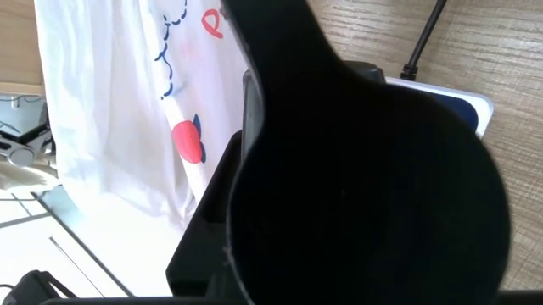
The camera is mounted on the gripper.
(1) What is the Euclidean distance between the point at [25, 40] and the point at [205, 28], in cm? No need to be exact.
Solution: The distance of the point at [25, 40] from the point at [205, 28] is about 52 centimeters.
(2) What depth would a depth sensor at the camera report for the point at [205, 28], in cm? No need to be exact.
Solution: The distance between the lens and the point at [205, 28] is 16 centimeters.
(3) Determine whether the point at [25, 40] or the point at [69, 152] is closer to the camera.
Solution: Between the point at [25, 40] and the point at [69, 152], the one more in the foreground is the point at [69, 152].
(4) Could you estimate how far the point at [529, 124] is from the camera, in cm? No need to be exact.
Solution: In camera coordinates, the point at [529, 124] has a depth of 15 centimeters.
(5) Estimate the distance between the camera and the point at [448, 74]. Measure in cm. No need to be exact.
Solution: Seen from the camera, the point at [448, 74] lies at a depth of 17 centimeters.
